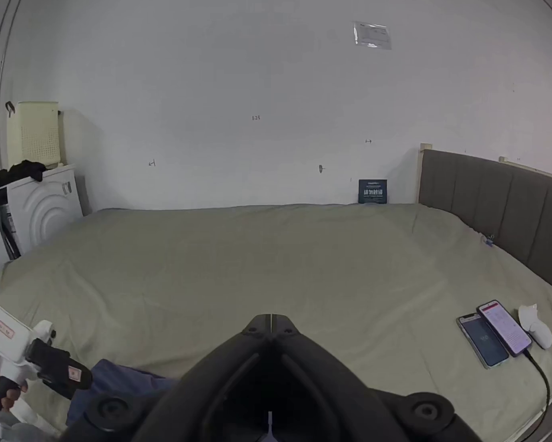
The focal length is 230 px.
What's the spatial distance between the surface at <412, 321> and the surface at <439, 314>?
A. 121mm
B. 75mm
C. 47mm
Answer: B
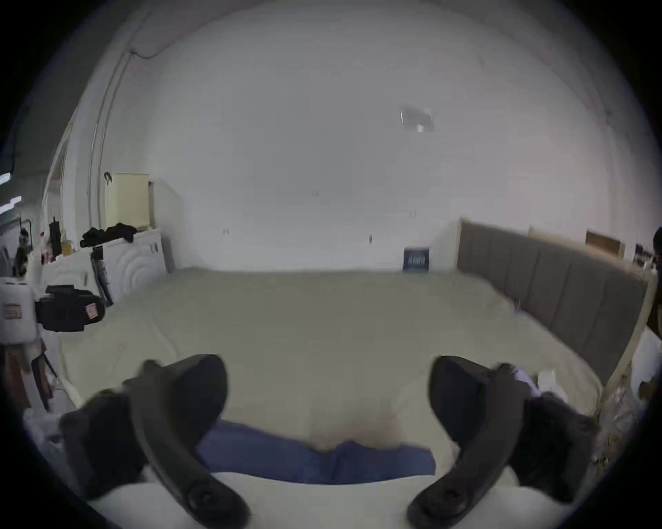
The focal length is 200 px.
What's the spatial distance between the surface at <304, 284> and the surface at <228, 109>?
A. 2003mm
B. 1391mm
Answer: B
